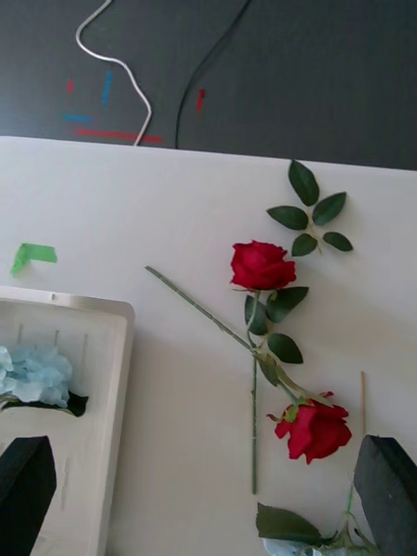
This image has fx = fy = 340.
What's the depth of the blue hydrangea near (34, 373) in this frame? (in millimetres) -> 430 mm
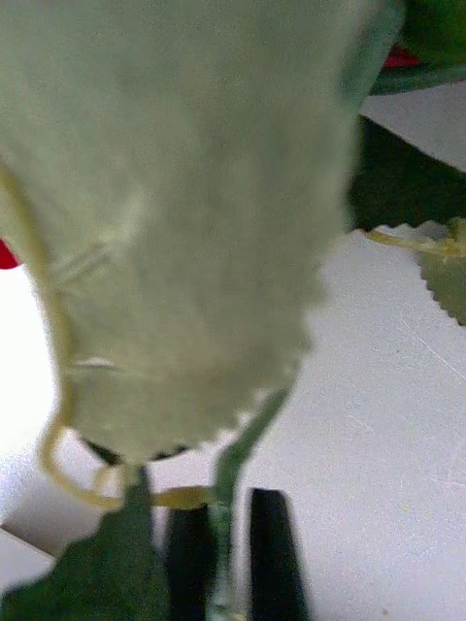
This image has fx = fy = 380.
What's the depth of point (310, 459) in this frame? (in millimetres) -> 125 mm
